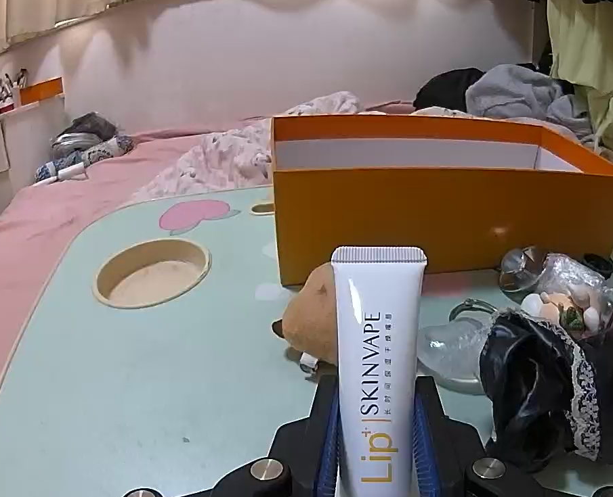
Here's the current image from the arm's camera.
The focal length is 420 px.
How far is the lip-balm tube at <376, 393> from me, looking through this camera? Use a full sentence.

Measured from the camera, the lip-balm tube at <376, 393> is 3.8 in away.

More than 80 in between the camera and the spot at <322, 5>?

no

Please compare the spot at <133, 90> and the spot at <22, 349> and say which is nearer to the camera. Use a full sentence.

Weighing the spot at <133, 90> against the spot at <22, 349> for camera distance, the nearer is the spot at <22, 349>.

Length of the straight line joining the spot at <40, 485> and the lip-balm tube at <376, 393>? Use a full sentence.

Between the spot at <40, 485> and the lip-balm tube at <376, 393>, the distance is 5.7 in.

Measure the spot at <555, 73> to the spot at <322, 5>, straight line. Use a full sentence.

A straight line from the spot at <555, 73> to the spot at <322, 5> would be 32.5 in long.

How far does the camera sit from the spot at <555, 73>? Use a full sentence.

The spot at <555, 73> lies at roughly 42.3 in from the camera.

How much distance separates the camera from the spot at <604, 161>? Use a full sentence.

Along the camera's viewing axis, the spot at <604, 161> is 9.8 in out.

